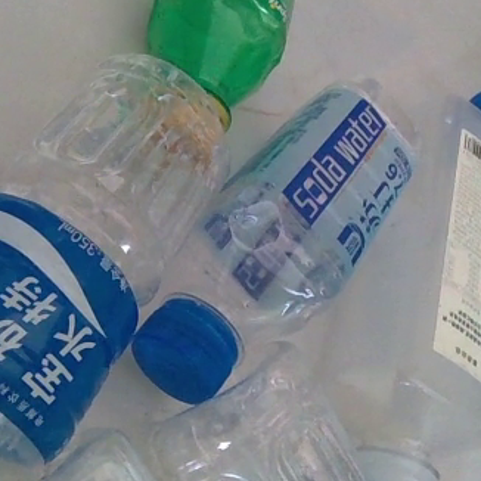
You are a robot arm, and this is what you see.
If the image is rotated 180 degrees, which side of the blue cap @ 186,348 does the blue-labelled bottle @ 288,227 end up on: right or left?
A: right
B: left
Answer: B
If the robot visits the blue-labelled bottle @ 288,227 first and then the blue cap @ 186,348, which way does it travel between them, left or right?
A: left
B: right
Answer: A
